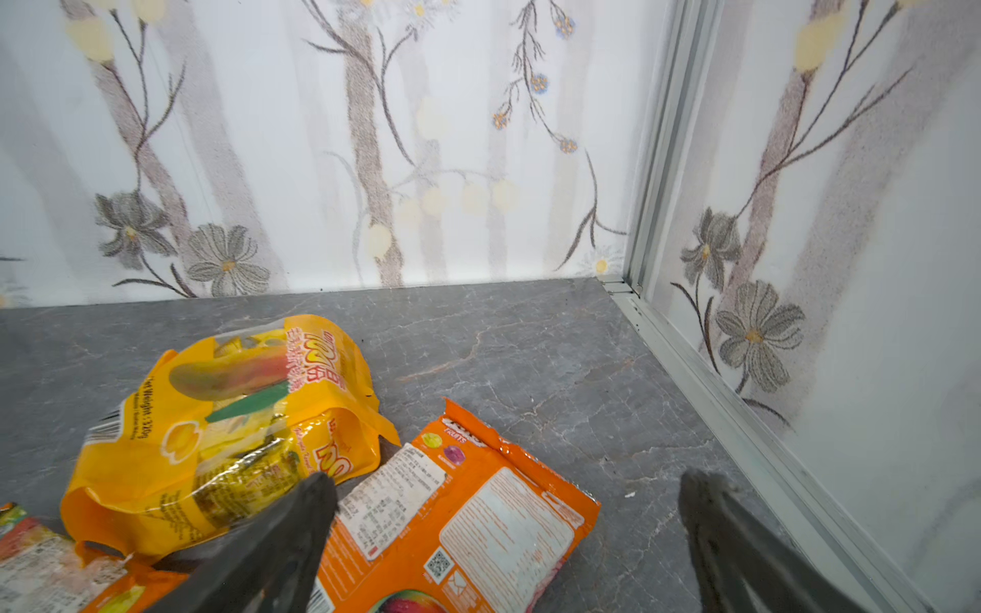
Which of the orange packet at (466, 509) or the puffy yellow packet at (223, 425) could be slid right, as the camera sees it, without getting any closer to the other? the orange packet
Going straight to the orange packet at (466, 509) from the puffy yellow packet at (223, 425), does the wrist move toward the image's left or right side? right
